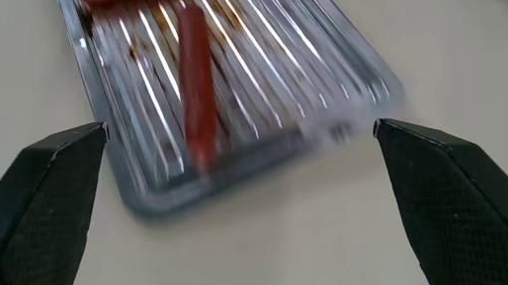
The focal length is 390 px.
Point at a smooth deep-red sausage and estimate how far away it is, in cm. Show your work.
Pixel: (194, 83)
Opposite edges: (181, 89), (212, 86)
Size in pixels = √((212 − 181)² + (89 − 86)²) = 31 px
Physical size ≈ 1.6 cm
Depth = focal length × physical size ÷ size in pixels = 390 × 1.6 ÷ 31 = 20.1 cm
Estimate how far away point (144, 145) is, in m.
0.194
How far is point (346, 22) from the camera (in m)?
0.236
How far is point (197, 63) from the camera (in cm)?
20.5
